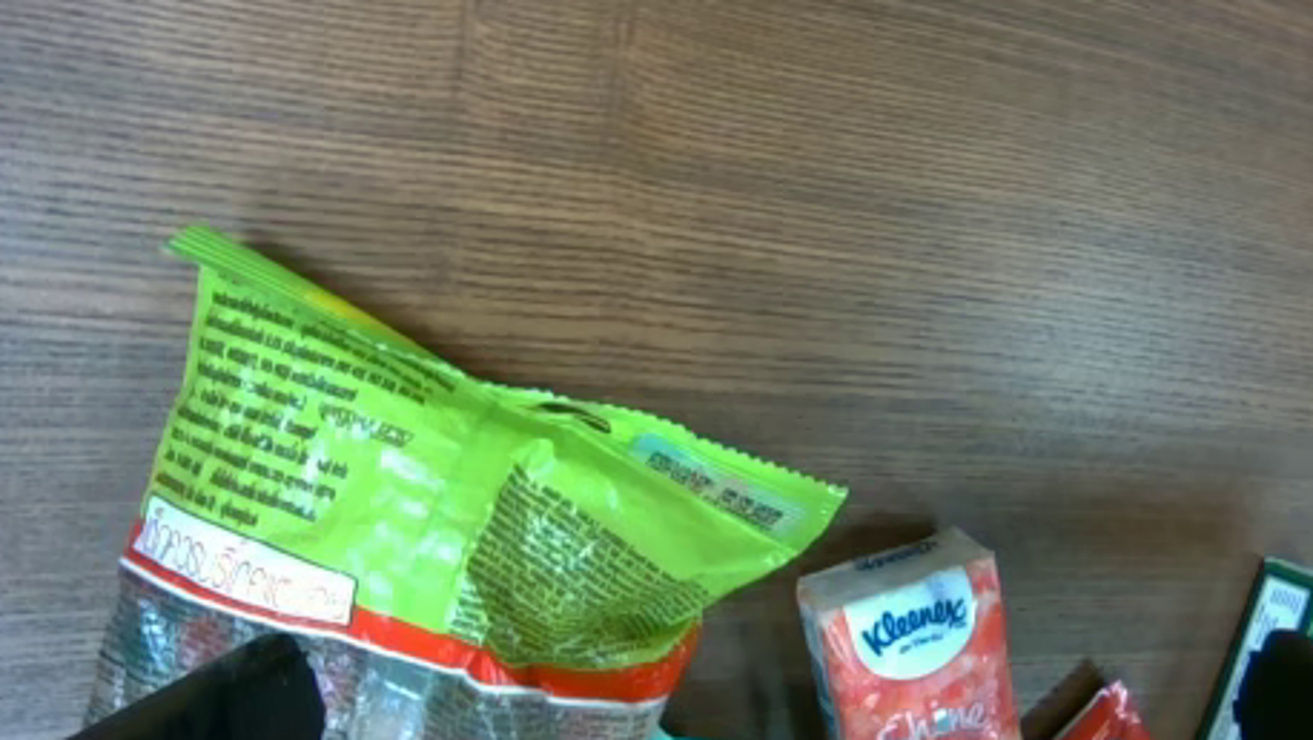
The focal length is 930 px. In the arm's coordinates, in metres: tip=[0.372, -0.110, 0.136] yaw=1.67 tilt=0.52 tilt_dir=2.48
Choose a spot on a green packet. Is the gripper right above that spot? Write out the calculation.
Green packet: at (500, 529)
Going straight down, the gripper lands at: (590, 469)
Offset right in the image ~ -0.019 m
Offset up in the image ~ -0.010 m
Image right, in the arm's axes = (cos(yaw), sin(yaw)) = (cos(1.67), sin(1.67)) = (-0.099, 0.995)
Image up, in the arm's axes = (-sin(yaw), cos(yaw)) = (-0.995, -0.099)
Move = offset right * image right + offset up * image up = -0.019 * (-0.099, 0.995) + (-0.010) * (-0.995, -0.099) = (0.012, -0.018) m
Target = tip + move = (0.372, -0.110) + (0.012, -0.018) = (0.384, -0.128) m
Length of the move = sqrt(0.012**2 + (-0.018)**2) = 0.022 m
Lined up (within 0.02 m)? 0.022 >= 0.02, so no
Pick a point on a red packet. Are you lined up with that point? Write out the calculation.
Red packet: at (901, 609)
Going straight down, the gripper lands at: (590, 469)
Offset right in the image ~ 0.082 m
Offset up in the image ~ -0.045 m
Image right, in the arm's axes = (cos(yaw), sin(yaw)) = (cos(1.67), sin(1.67)) = (-0.099, 0.995)
Image up, in the arm's axes = (-sin(yaw), cos(yaw)) = (-0.995, -0.099)
Move = offset right * image right + offset up * image up = 0.082 * (-0.099, 0.995) + (-0.045) * (-0.995, -0.099) = (0.037, 0.086) m
Target = tip + move = (0.372, -0.110) + (0.037, 0.086) = (0.409, -0.024) m
Length of the move = sqrt(0.037**2 + 0.086**2) = 0.094 m
Lined up (within 0.02 m)? 0.094 >= 0.02, so no
